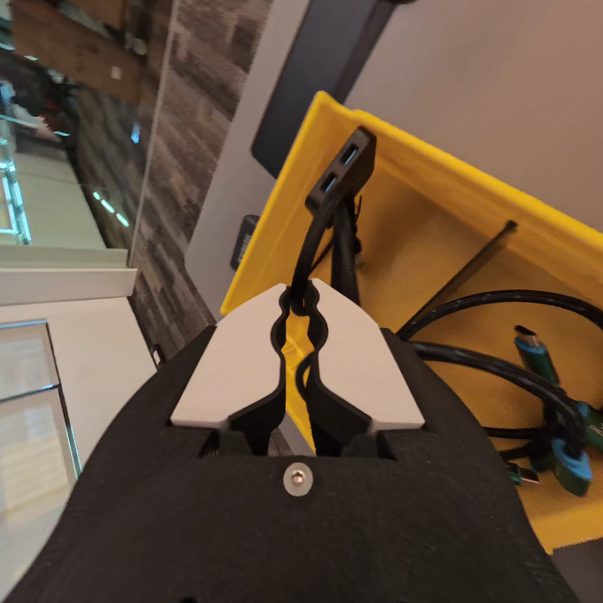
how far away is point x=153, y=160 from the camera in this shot 2.26 m.
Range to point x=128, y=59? 2.13 m.
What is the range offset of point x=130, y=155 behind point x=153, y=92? 0.49 m.
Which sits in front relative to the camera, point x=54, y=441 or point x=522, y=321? Point x=522, y=321.
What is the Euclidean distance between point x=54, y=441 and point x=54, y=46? 2.93 m.
